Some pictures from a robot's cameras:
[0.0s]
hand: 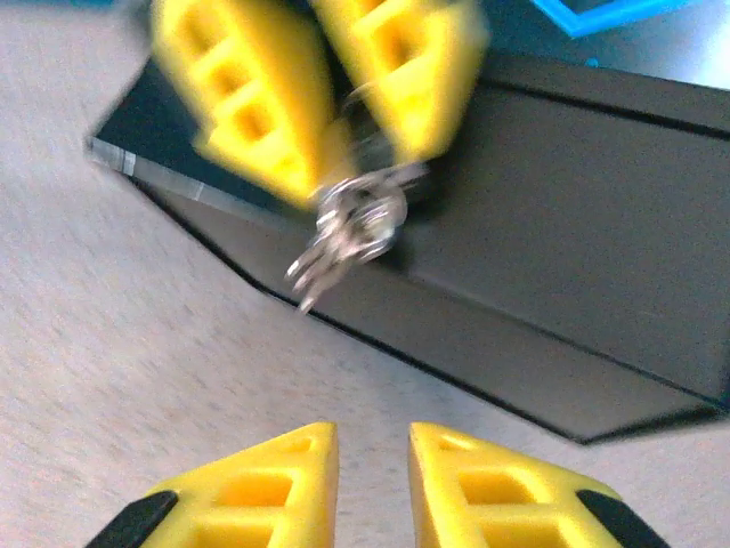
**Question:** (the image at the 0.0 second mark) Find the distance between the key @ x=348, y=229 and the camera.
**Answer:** 12.6 centimeters.

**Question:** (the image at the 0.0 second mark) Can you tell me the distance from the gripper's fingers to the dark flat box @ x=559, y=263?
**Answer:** 7.3 centimeters.

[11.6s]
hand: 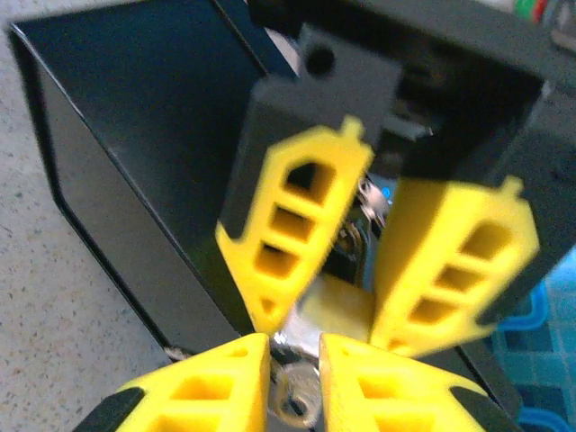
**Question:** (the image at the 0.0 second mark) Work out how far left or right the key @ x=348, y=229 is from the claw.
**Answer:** Left: 0.7 centimeters.

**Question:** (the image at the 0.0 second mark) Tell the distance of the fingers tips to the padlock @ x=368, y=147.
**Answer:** 7.6 centimeters.

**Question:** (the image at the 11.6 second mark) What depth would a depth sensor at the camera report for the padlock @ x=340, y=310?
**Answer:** 9.7 centimeters.

